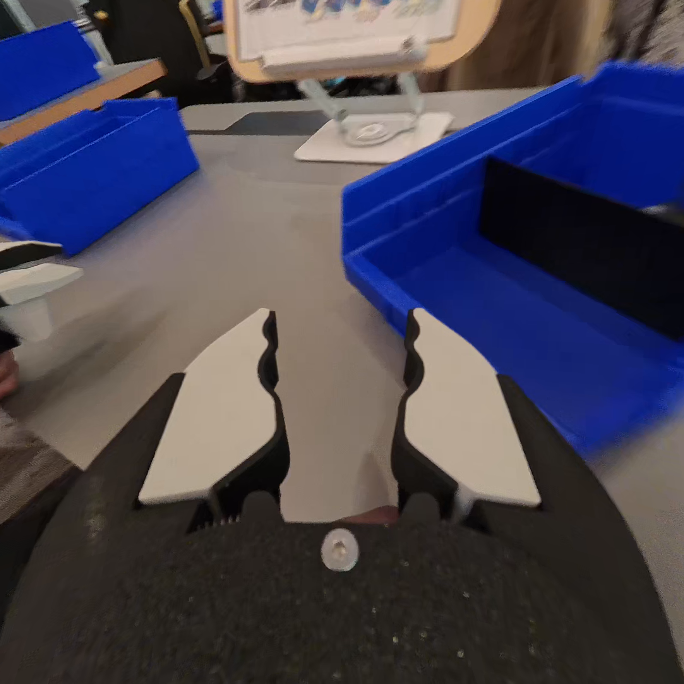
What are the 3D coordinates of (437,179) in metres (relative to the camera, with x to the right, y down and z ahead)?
(0.078, -0.134, 0.251)

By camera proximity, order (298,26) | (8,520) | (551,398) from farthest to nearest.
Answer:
(8,520) > (298,26) > (551,398)

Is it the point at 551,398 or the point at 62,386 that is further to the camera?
the point at 62,386

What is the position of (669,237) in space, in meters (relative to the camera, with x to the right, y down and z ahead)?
(0.193, -0.062, 0.181)

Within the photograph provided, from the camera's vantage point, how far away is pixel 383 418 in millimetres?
224

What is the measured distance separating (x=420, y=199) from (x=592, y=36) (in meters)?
1.540

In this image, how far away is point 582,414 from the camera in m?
0.200

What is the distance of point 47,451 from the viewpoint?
1.150 meters

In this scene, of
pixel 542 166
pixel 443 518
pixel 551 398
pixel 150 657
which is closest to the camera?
pixel 150 657

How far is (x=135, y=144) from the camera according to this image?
0.456m

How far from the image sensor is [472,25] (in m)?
0.301

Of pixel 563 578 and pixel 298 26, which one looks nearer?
pixel 563 578

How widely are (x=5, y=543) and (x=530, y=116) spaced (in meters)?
0.689

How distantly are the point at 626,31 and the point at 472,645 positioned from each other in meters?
2.594

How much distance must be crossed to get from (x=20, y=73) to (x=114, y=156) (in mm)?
483

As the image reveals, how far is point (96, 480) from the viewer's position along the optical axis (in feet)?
0.209

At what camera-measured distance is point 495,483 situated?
0.208 ft

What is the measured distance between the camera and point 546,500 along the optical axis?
61 mm

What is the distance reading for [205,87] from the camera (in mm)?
1380

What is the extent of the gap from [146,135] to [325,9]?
12.11 inches

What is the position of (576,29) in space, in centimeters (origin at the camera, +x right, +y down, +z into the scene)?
(86.0, -114.6, 110.3)

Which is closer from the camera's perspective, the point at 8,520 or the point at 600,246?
the point at 600,246

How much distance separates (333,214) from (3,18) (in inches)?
174.60
